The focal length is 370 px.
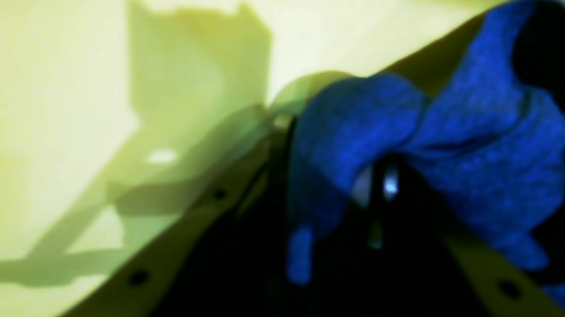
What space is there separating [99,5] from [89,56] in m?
0.01

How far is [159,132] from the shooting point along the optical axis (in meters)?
0.13

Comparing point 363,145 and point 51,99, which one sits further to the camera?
point 51,99

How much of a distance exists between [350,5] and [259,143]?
5.5 centimetres

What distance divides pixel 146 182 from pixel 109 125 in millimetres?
23

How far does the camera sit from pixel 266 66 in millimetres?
124

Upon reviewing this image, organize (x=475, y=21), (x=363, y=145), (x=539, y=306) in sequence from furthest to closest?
(x=475, y=21) → (x=363, y=145) → (x=539, y=306)

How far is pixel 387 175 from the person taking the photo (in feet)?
0.31

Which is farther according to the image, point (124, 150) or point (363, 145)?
point (124, 150)

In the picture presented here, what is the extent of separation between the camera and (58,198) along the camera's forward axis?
0.459 ft

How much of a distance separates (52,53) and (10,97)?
0.79 inches

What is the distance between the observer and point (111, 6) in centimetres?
11.5

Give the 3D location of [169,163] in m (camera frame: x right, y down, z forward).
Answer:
(-0.039, 0.002, 0.136)

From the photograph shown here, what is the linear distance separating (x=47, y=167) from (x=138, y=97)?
4.0cm

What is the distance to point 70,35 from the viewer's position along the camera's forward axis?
0.12m

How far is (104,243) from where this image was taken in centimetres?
14.8

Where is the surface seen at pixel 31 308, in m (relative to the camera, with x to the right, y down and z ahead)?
(-0.097, 0.059, 0.159)

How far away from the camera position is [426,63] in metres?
0.12

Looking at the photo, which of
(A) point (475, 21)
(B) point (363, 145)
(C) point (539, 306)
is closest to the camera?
(C) point (539, 306)

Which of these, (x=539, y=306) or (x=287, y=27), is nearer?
(x=539, y=306)

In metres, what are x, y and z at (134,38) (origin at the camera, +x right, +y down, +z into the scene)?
(-0.044, -0.036, 0.119)

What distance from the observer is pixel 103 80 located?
124 mm

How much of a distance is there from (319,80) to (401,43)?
0.100 feet
